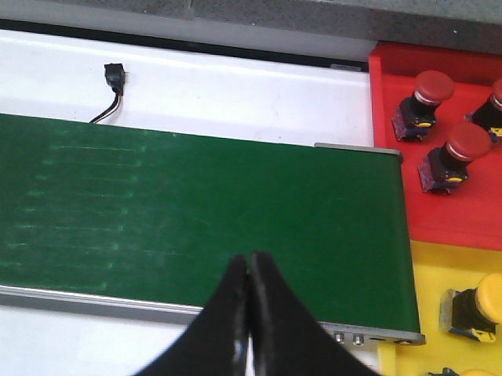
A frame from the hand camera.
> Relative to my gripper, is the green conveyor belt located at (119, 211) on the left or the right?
left
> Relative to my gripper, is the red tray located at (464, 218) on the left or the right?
right
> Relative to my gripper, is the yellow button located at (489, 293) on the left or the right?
right
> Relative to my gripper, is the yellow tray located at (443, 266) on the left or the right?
right
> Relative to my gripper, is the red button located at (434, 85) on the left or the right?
right
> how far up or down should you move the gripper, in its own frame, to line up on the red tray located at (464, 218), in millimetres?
101 millimetres down
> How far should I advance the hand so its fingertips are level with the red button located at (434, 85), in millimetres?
283 millimetres
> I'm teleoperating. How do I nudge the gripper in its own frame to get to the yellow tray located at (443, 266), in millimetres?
175 millimetres right; 131 millimetres down; 211 millimetres forward
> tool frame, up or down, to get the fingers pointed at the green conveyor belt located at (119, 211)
down
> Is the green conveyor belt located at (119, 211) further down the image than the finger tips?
no
